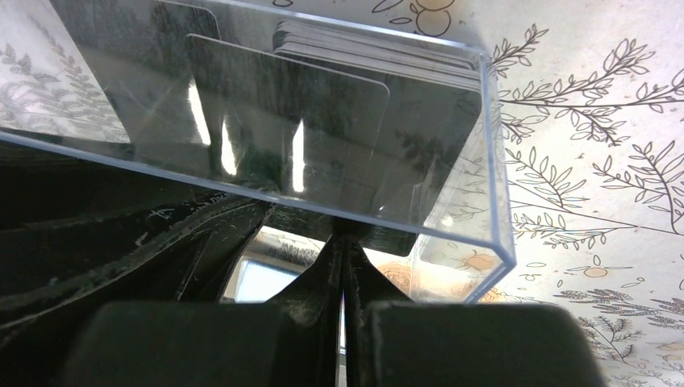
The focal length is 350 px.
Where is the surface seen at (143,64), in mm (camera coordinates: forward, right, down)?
(120, -70, -46)

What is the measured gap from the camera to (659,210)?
0.405 feet

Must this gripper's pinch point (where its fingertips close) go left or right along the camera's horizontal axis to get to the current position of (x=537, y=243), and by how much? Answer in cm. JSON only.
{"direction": "right", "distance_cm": 8.7}

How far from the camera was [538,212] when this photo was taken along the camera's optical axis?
5.48 inches

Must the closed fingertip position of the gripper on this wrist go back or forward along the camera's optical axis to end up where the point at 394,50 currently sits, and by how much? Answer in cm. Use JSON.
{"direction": "back", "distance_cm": 5.5}

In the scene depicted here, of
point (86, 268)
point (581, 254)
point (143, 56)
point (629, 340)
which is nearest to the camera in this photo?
point (86, 268)

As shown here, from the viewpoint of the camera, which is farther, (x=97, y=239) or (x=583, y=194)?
(x=583, y=194)

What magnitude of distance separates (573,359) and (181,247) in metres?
0.09

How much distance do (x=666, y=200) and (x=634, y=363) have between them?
18.1cm

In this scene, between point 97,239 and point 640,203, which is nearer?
point 97,239

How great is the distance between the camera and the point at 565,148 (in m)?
0.11

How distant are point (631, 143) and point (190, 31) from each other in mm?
139

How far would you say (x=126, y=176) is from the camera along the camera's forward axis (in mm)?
93

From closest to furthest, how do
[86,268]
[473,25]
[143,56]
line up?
[86,268], [473,25], [143,56]

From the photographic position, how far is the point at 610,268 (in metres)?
0.16

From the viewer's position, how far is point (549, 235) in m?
0.15

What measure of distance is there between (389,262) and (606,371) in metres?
0.20

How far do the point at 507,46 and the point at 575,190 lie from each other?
0.213ft

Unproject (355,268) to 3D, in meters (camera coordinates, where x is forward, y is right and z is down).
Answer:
(0.101, 0.003, 0.021)

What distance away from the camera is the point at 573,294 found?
182 mm

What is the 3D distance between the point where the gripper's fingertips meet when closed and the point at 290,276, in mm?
84

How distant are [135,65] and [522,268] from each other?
0.19 meters

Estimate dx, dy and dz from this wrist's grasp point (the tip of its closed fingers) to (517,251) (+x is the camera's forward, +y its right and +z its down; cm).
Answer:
(1.4, 8.2, 0.7)

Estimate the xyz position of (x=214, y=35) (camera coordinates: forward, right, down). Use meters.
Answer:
(0.105, -0.039, -0.049)

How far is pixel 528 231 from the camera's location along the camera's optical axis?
0.490 ft

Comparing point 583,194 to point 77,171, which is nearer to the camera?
point 77,171

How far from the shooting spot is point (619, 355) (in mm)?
230
